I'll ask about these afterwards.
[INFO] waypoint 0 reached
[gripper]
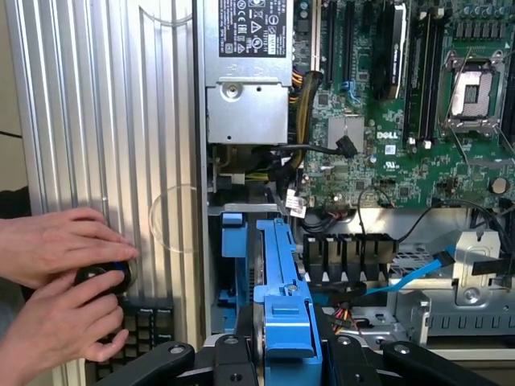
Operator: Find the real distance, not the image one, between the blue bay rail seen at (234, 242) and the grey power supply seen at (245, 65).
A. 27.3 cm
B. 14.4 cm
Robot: B
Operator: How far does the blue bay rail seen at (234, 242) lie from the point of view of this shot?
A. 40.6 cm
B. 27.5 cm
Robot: B
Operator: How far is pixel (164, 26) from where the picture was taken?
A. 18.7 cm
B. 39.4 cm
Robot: B
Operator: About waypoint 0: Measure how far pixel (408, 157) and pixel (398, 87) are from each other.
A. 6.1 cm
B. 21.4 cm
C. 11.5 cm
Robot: C
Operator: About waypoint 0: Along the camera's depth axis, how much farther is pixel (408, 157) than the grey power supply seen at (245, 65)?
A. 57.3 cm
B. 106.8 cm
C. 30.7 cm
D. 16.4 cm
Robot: D
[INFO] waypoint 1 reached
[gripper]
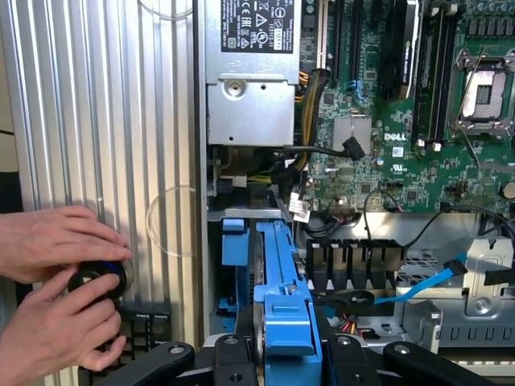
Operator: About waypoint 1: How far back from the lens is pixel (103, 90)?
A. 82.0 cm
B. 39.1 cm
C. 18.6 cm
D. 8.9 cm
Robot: B
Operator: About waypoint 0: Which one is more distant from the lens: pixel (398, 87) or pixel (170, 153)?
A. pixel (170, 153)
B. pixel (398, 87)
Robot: A
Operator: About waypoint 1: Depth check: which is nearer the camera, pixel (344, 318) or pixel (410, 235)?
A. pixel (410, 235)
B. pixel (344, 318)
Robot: B
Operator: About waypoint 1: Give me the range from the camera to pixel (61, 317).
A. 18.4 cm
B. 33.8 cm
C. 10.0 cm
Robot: B
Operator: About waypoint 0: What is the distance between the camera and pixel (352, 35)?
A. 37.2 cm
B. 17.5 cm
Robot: A
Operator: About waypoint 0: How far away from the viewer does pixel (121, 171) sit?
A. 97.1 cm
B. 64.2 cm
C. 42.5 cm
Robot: C
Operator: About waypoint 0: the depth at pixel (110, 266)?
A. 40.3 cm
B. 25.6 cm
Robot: A
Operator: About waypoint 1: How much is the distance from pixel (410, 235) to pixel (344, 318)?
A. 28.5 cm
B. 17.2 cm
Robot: B
